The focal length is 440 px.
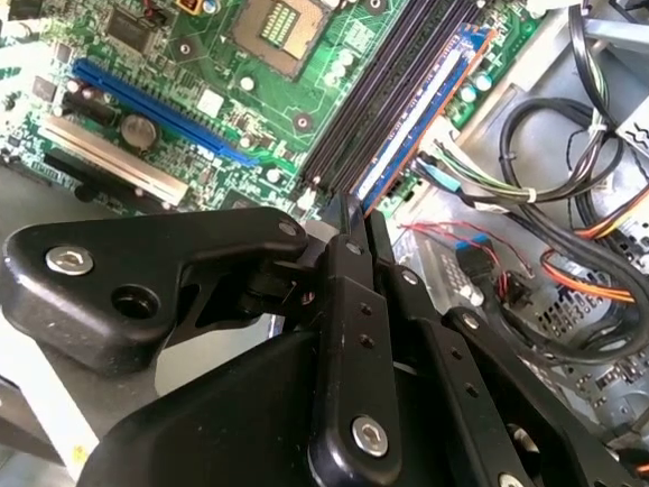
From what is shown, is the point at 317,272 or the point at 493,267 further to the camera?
the point at 493,267

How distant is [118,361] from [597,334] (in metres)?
0.269

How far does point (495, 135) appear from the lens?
27.4 centimetres

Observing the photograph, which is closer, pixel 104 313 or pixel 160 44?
pixel 104 313

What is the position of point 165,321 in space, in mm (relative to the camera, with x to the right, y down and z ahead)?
(-25, 12, 70)

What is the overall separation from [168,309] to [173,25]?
21.9 centimetres

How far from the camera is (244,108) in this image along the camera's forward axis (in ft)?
0.857

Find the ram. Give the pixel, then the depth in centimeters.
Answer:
[416, 132], 24.3 centimeters

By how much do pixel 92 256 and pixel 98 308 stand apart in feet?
0.038

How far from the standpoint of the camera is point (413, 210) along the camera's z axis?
1.001ft

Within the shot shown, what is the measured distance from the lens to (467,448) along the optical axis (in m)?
0.068

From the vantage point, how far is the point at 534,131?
27.5cm

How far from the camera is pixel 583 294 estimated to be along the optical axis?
308 mm

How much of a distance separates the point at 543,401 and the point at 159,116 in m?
0.247

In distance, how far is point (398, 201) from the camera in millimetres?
289

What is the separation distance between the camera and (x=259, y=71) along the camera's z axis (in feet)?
0.823

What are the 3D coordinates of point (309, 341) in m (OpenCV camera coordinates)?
(-0.003, 0.019, 0.086)

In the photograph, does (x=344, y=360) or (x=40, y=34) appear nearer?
(x=344, y=360)
